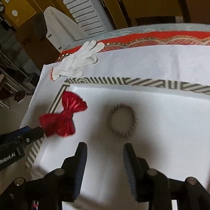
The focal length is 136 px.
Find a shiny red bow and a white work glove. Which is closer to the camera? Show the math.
Shiny red bow: pixel (62, 118), depth: about 26.7 cm
White work glove: pixel (77, 60), depth: about 38.1 cm
Comparison: 26.7 < 38.1
Closer to the camera: shiny red bow
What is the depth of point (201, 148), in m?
0.15
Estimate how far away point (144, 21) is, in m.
0.69
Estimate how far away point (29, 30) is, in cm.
75.0
